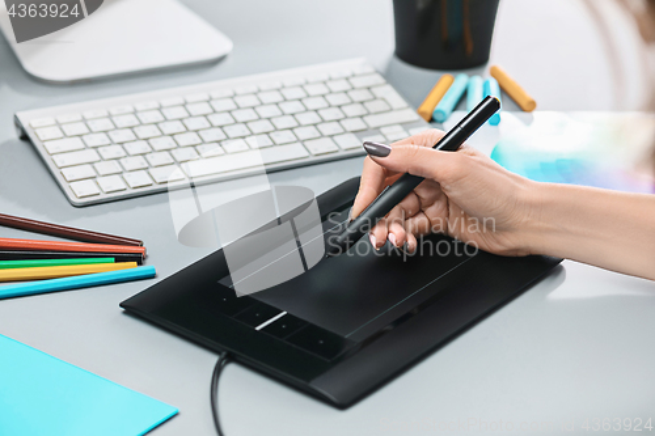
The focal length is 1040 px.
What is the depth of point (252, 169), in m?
0.717
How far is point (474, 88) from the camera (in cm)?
82.9
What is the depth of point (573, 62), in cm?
90.1
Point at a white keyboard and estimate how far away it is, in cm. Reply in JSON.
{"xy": [215, 130], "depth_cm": 74.6}
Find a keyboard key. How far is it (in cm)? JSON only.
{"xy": [245, 160], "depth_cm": 72.0}
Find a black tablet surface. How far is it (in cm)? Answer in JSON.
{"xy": [341, 305], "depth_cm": 59.1}
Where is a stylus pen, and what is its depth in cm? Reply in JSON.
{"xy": [409, 180], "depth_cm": 64.5}
